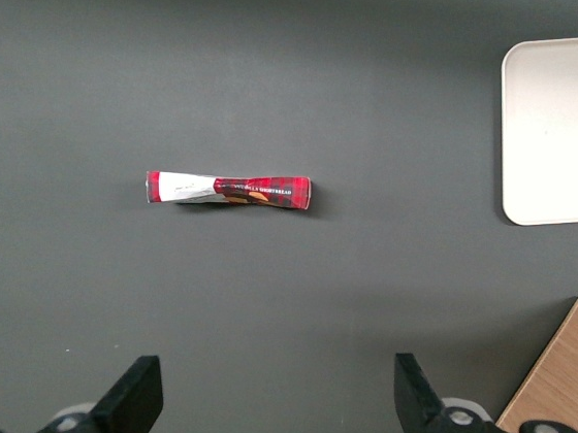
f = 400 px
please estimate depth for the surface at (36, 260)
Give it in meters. 0.657 m.
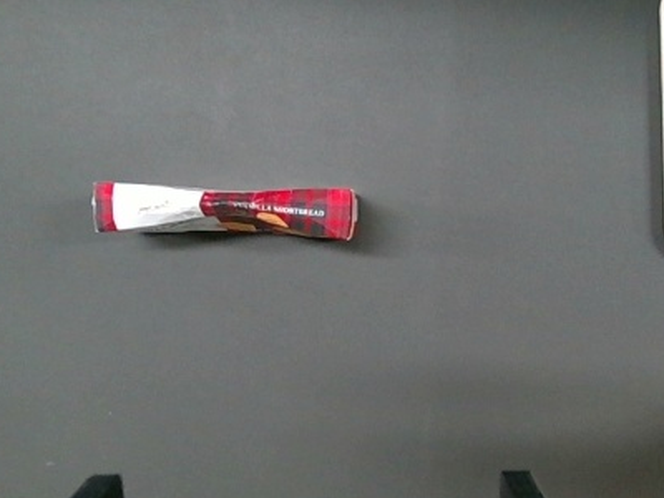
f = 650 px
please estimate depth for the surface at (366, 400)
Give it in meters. 0.635 m.
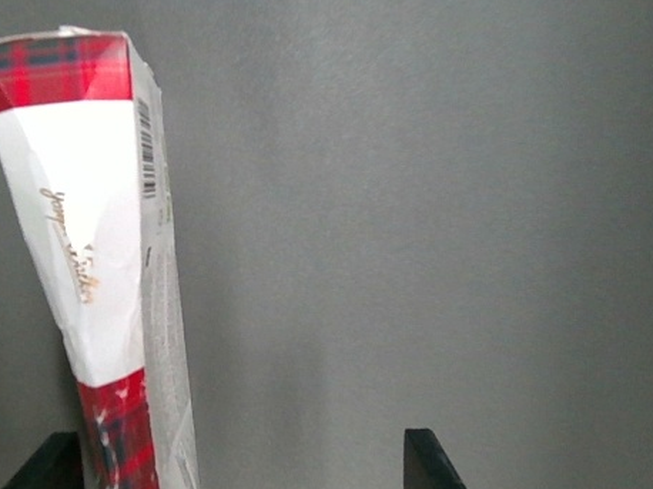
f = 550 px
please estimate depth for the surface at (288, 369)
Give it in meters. 0.265 m.
